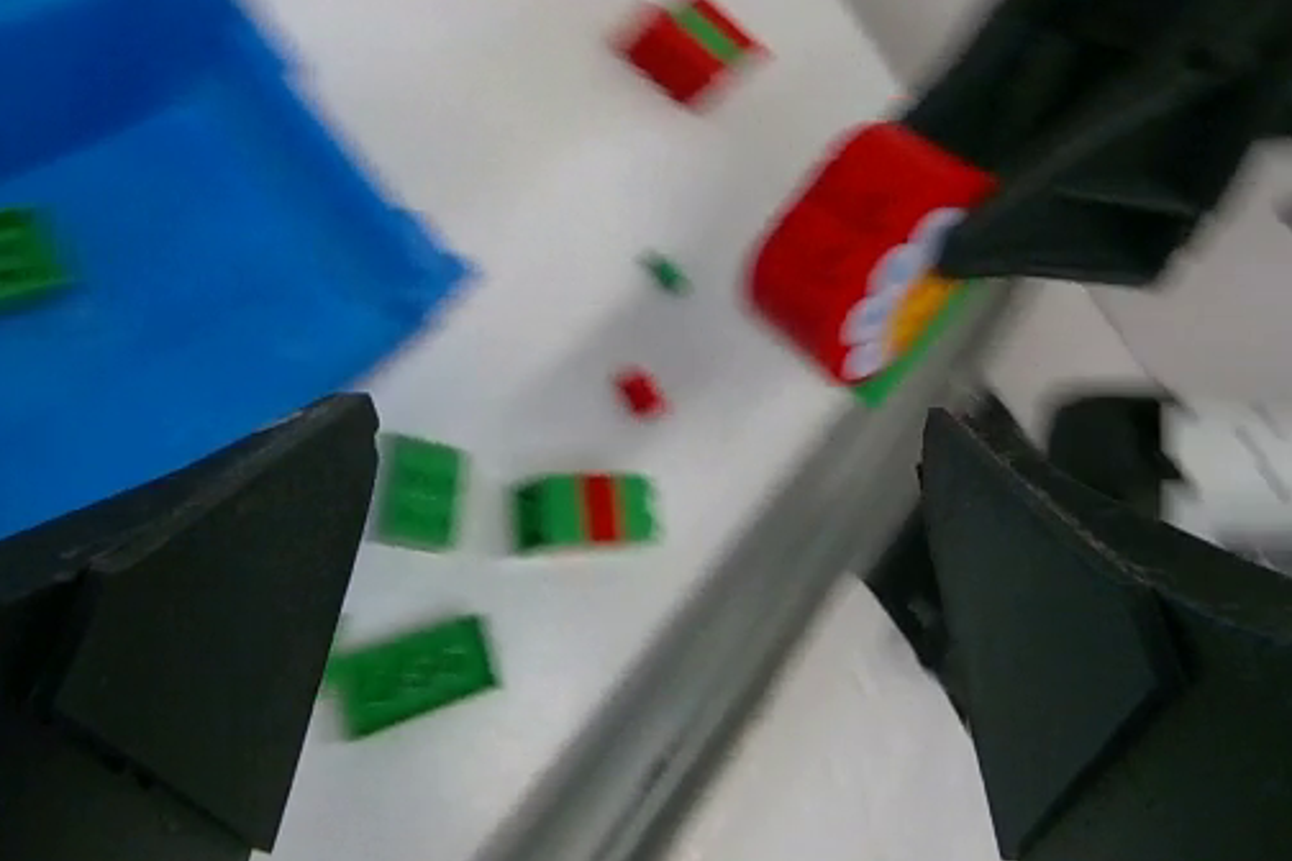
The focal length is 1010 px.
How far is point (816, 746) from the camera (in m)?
0.504
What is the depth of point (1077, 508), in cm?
10.2
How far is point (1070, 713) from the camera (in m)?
0.092
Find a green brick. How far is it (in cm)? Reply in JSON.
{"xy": [421, 470], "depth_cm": 42.1}
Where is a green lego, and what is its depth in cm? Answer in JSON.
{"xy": [1, 252], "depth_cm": 35.0}
